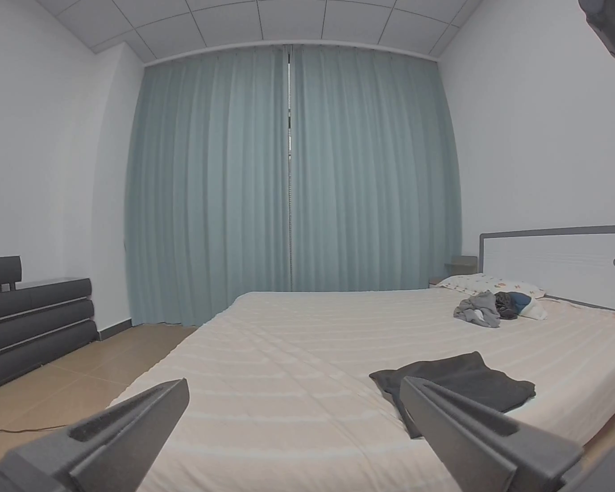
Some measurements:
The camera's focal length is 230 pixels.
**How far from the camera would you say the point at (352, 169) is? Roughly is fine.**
~7 feet.

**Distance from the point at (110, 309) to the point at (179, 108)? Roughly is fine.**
~7 feet.

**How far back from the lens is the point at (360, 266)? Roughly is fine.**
~7 feet.

